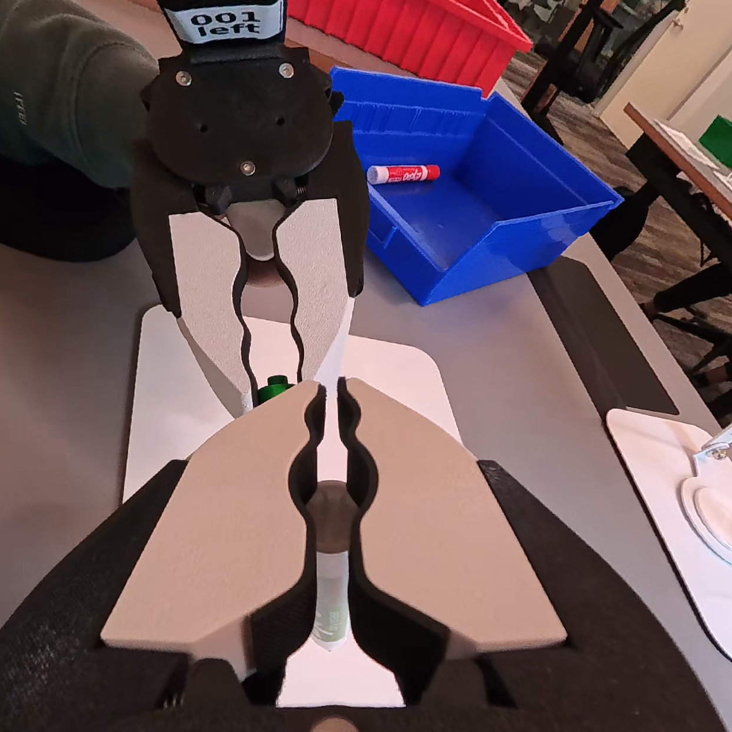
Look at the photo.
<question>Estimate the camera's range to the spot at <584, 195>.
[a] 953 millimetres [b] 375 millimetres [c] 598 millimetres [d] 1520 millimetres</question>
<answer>c</answer>
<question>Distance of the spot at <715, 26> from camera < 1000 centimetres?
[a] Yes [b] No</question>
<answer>a</answer>
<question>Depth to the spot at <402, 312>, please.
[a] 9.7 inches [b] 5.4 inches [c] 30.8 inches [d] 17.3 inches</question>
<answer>d</answer>
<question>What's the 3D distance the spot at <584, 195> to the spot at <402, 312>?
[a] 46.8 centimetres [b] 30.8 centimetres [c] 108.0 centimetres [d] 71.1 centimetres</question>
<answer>b</answer>
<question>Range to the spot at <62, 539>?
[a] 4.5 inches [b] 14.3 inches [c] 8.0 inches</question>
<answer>c</answer>
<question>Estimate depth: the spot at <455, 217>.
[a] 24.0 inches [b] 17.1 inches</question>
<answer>a</answer>
